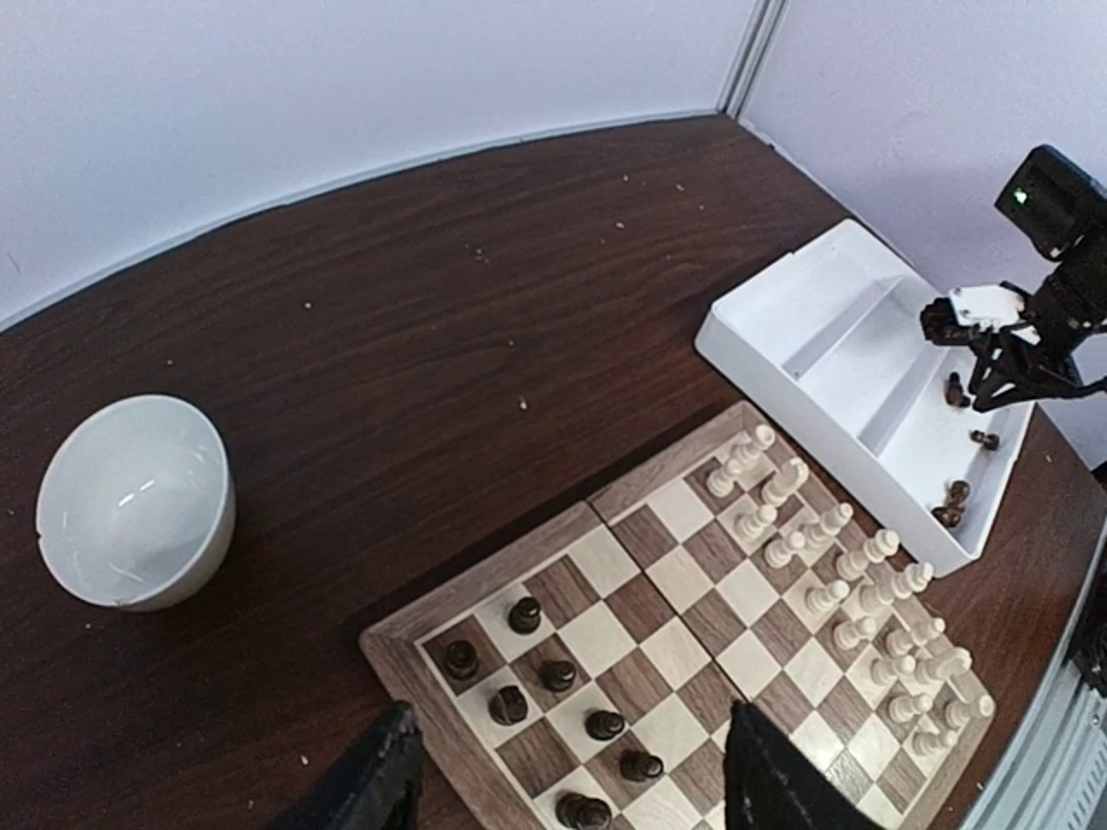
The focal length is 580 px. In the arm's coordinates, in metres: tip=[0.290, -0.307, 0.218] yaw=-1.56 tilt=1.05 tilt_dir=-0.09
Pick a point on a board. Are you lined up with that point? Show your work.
Board: at (670, 614)
Going straight down, the gripper lands at: (504, 767)
Error right in the picture: about 0.083 m
Error up in the picture: about 0.080 m
Picture right, in the arm's axes = (cos(yaw), sin(yaw)) = (cos(-1.56), sin(-1.56)) = (0.011, -1.000)
Picture up, in the arm's axes = (-sin(yaw), cos(yaw)) = (1.000, 0.011)
Move = error right * picture right + error up * picture up = 0.083 * (0.011, -1.000) + 0.080 * (1.000, 0.011) = (0.081, -0.082) m
Goal = tip + move = (0.290, -0.307) + (0.081, -0.082) = (0.371, -0.389) m
Length of the move = sqrt(0.081^2 + (-0.082)^2) = 0.115 m
Lined up (within 0.02 m)? 0.115 >= 0.02, so no
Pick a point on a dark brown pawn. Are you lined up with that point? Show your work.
Dark brown pawn: at (509, 708)
Going straight down, the gripper lands at: (504, 767)
Error right in the picture: about 0.000 m
Error up in the picture: about 0.027 m
Picture right, in the arm's axes = (cos(yaw), sin(yaw)) = (cos(-1.56), sin(-1.56)) = (0.011, -1.000)
Picture up, in the arm's axes = (-sin(yaw), cos(yaw)) = (1.000, 0.011)
Move = error right * picture right + error up * picture up = 0.000 * (0.011, -1.000) + 0.027 * (1.000, 0.011) = (0.027, 0.000) m
Goal = tip + move = (0.290, -0.307) + (0.027, 0.000) = (0.317, -0.307) m
Length of the move = sqrt(0.027^2 + 0.000^2) = 0.027 m
Lined up (within 0.02 m)? 0.027 >= 0.02, so no
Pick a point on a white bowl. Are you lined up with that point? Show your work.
White bowl: at (135, 497)
Going straight down, the gripper lands at: (504, 767)
Error right in the picture: about -0.223 m
Error up in the picture: about 0.111 m
Picture right, in the arm's axes = (cos(yaw), sin(yaw)) = (cos(-1.56), sin(-1.56)) = (0.011, -1.000)
Picture up, in the arm's axes = (-sin(yaw), cos(yaw)) = (1.000, 0.011)
Move = error right * picture right + error up * picture up = -0.223 * (0.011, -1.000) + 0.111 * (1.000, 0.011) = (0.109, 0.224) m
Goal = tip + move = (0.290, -0.307) + (0.109, 0.224) = (0.399, -0.083) m
Length of the move = sqrt(0.109^2 + 0.224^2) = 0.249 m
Lined up (within 0.02 m)? 0.249 >= 0.02, so no
